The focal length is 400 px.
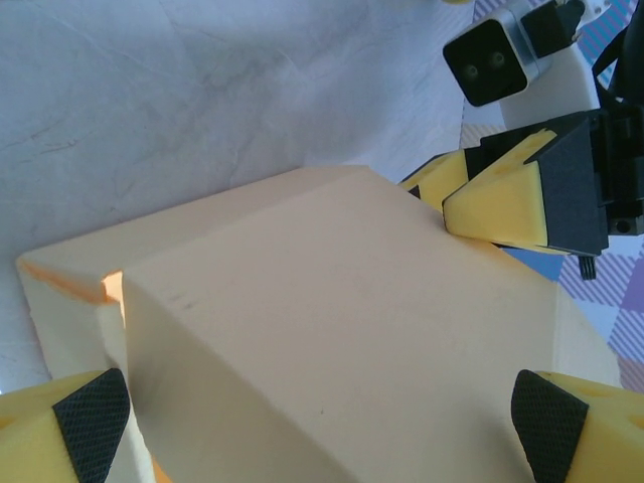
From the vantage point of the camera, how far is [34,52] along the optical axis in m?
0.10

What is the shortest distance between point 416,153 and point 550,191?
24.8 cm

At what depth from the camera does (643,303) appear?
0.58 metres

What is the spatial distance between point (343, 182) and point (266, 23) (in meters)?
0.08

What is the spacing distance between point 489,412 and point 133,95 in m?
0.14

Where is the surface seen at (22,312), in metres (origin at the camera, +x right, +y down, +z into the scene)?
(-0.085, 0.020, 0.113)

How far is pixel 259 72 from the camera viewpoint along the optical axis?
0.18 m

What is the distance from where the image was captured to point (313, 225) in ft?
0.46

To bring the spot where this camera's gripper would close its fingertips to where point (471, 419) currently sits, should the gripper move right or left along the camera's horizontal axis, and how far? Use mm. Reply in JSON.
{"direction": "right", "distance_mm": 34}

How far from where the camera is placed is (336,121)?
24.8 cm

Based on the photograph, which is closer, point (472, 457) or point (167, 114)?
point (472, 457)

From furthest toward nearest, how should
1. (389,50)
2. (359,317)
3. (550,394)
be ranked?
(389,50) → (359,317) → (550,394)

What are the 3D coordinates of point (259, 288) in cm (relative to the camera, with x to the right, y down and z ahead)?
(-1.5, 1.2, 10.5)

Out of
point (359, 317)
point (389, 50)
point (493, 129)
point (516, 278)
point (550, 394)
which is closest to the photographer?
point (550, 394)

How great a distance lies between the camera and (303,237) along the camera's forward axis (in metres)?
0.13

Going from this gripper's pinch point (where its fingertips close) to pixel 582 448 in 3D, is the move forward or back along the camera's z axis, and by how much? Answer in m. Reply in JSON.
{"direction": "back", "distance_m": 0.023}

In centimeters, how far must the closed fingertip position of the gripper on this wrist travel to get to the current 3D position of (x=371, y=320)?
2.5

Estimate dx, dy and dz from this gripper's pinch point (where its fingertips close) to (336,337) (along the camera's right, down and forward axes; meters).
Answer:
(0.004, -0.012, 0.005)

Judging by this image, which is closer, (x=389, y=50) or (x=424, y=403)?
(x=424, y=403)

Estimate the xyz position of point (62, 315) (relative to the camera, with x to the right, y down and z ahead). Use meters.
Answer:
(-0.067, 0.019, 0.103)

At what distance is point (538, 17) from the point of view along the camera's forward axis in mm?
181

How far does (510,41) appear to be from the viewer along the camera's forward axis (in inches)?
7.48

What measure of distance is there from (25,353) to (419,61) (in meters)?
0.36

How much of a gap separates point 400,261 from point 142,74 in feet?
0.35

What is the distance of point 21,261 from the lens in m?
0.11

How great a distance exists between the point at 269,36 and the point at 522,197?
0.428ft

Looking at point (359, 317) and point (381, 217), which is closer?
point (359, 317)
